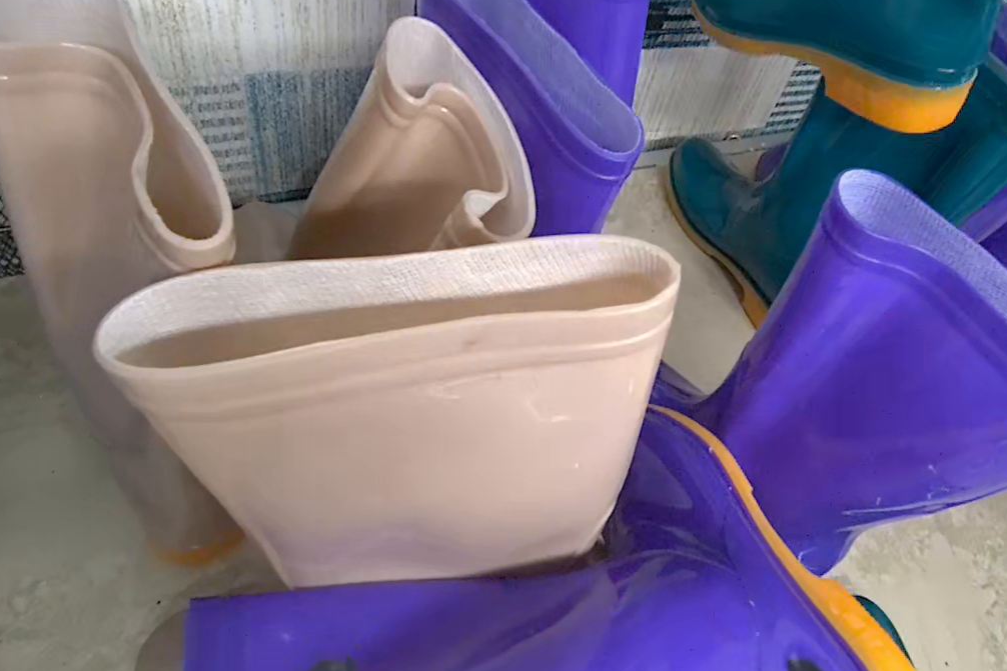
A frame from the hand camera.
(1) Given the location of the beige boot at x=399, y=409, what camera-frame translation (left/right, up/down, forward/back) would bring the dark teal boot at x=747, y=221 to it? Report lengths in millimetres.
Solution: 216 millimeters to the left, 109 millimeters down and 426 millimeters back
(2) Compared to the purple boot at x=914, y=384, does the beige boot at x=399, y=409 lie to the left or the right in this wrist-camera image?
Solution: left
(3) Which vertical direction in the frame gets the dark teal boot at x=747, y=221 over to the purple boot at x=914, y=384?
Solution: down
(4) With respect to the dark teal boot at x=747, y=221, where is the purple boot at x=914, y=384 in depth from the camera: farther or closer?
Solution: closer
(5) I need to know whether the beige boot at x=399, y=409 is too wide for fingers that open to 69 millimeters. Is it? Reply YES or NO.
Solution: YES
